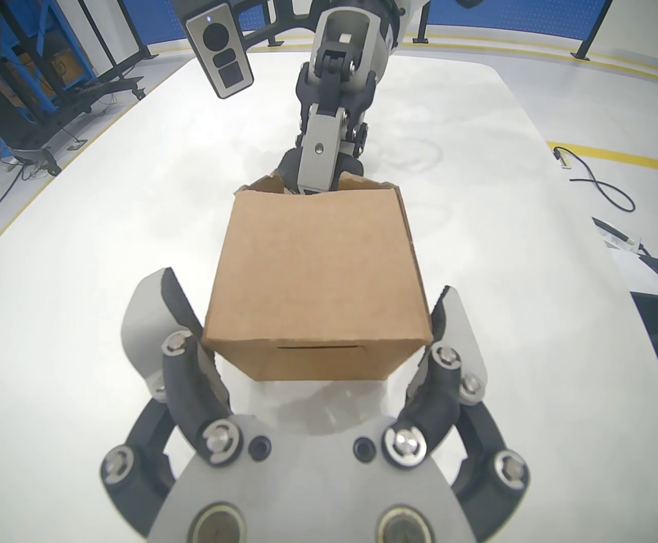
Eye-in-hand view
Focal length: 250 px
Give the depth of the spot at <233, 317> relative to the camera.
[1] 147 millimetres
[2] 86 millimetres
[2]
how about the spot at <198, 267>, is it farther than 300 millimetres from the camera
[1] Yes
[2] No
[2]
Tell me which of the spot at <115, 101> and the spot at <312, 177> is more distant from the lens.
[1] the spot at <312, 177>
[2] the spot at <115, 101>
[2]
